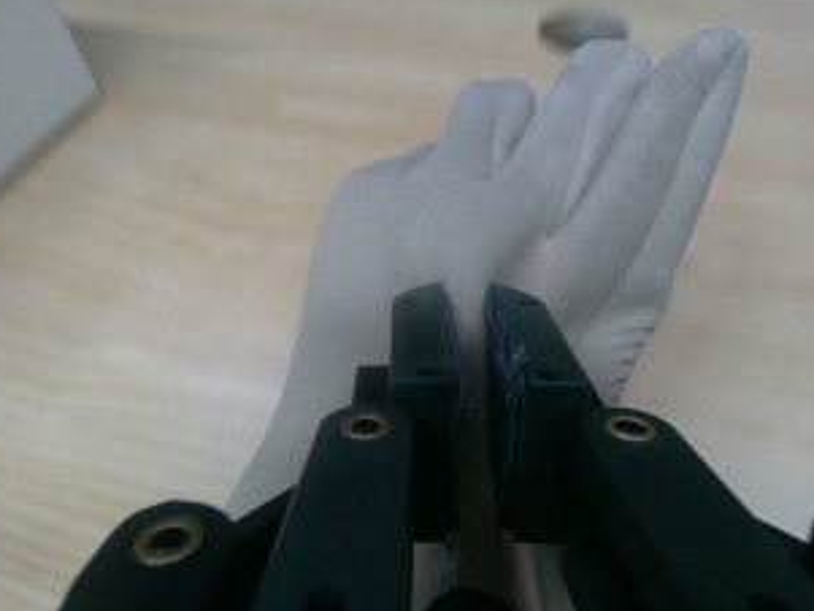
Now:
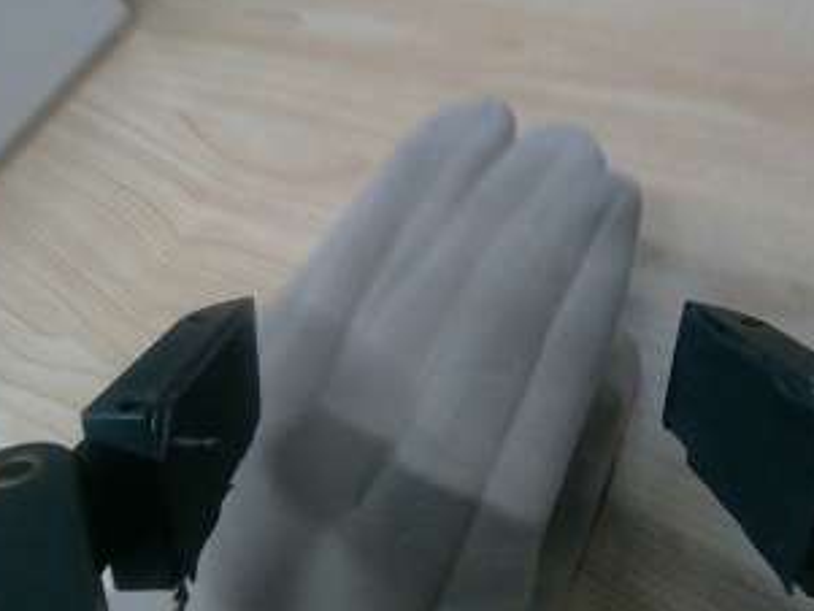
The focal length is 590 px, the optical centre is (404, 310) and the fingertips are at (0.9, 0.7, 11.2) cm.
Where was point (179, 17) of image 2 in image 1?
[145, 99]
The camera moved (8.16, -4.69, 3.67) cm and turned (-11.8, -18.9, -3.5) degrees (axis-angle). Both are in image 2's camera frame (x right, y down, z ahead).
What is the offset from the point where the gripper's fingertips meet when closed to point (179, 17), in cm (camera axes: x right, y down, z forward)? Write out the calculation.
Match in image 1: (145, 99)
Lens distortion: small
Corrected for the turn = (145, 99) rotated by (11.8, 18.9, 3.5) degrees = (358, -37)
Parallax in x = 358 - 179 = 179 px
Pixels from centre = 358 - 404 = -46 px
Depth = (focal length * move right - pixels from centre * move ahead) / parallax = (590 * 8.16 - (-46) * 3.67) / 179 = (4814.4 - (-168.82)) / 179 = 4983.22 / 179 = 27.8 cm
Right of the camera = (x - centre x) * depth / focal length = (179 - 404) * 27.8 / 590 = -10.6 cm
Down from the camera = (y - centre y) * depth / focal length = (17 - 310) * 27.8 / 590 = -13.8 cm
Offset = (right, down, depth) - fingertips = (-10.6, -13.8, 27.8) - (0.9, 0.7, 11.2) = (-11.5, -14.5, 16.6) cm
If I closed now, would that point be between the fingertips? no
